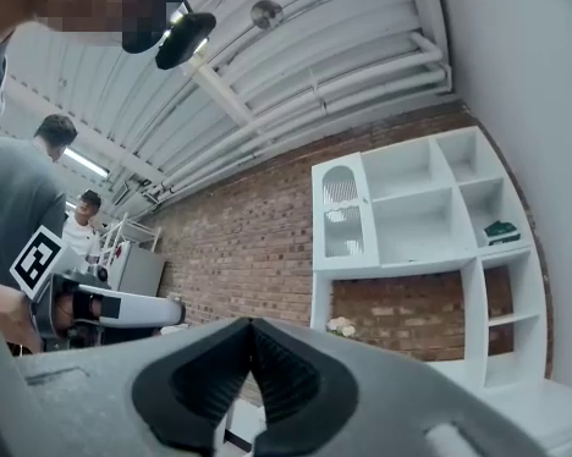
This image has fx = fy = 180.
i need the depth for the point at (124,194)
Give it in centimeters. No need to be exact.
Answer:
about 268cm
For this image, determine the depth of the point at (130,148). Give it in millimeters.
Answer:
about 2055mm
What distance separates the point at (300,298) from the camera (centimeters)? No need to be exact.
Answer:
about 122cm
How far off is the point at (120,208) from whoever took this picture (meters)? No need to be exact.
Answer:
about 3.15m
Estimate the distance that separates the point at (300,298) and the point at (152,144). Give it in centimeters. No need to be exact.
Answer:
about 278cm
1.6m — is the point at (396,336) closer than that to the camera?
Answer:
yes
